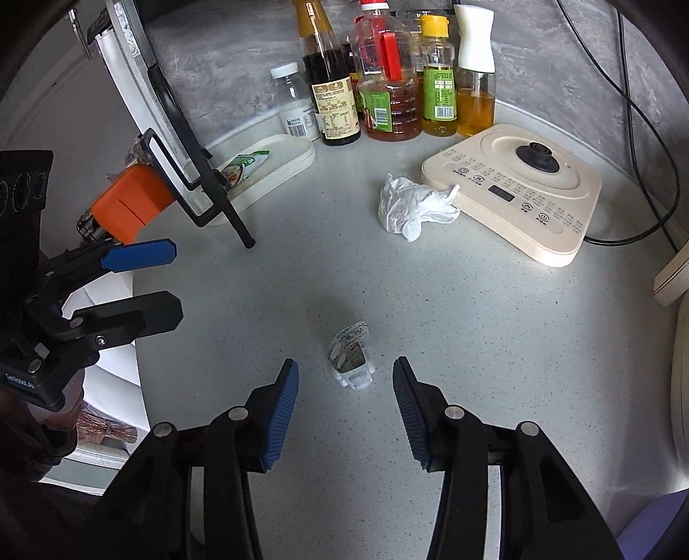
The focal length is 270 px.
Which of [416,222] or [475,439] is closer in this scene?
[475,439]

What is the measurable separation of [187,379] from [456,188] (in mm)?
279

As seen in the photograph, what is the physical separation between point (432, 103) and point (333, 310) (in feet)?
0.999

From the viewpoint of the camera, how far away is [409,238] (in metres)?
0.205

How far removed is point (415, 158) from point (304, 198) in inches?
5.71

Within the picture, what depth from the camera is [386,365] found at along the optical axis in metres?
0.167

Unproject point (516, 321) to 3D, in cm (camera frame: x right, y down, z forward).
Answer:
(12.5, 1.9, 16.2)

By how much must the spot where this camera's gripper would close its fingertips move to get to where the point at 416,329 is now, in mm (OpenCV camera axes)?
(48, -13, 47)

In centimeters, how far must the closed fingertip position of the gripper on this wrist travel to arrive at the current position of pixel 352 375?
0.7

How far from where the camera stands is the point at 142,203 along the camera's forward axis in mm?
910

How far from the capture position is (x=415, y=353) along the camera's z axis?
6.60 inches

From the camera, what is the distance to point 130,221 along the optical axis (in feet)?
2.907

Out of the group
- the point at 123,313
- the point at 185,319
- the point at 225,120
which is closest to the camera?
the point at 123,313

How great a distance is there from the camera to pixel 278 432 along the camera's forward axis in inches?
3.15

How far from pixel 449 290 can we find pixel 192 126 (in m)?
0.402

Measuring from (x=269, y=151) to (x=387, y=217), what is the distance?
0.206m

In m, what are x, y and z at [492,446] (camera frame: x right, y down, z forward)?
(0.044, 0.045, 0.061)

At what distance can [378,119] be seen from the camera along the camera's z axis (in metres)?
0.292

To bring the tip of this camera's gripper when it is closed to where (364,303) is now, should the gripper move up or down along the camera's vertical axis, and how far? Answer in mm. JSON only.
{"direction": "up", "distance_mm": 31}

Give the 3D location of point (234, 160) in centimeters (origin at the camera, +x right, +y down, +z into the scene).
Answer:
(-15.1, -18.5, 30.7)

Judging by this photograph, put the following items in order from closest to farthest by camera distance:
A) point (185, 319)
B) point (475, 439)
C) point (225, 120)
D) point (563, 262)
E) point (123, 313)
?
point (475, 439) < point (123, 313) < point (563, 262) < point (185, 319) < point (225, 120)

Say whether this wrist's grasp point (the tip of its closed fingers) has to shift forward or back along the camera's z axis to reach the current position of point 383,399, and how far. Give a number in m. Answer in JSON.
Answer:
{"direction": "forward", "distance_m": 0.027}

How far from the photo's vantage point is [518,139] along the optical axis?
24.2 centimetres

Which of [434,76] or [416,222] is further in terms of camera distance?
[434,76]

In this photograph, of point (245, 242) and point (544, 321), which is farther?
point (245, 242)

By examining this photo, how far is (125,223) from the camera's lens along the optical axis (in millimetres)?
869

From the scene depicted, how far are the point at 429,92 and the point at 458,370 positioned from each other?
0.334m
